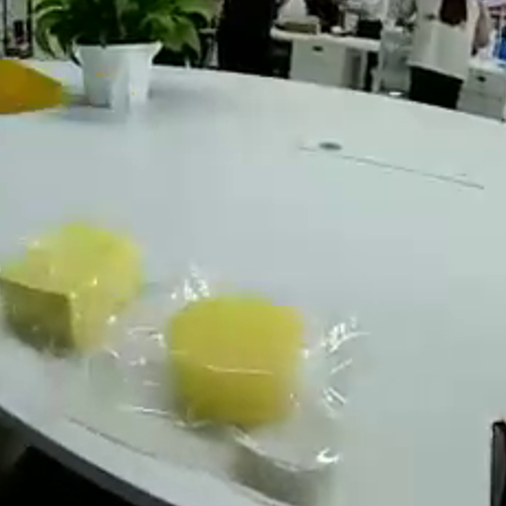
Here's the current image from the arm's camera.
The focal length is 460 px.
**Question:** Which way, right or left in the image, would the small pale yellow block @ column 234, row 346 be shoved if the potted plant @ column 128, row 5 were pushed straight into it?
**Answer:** Right.

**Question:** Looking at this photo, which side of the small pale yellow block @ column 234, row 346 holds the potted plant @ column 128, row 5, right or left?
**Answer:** Left.

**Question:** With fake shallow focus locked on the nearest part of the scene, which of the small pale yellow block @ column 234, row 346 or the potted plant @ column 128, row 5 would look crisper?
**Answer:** The small pale yellow block.

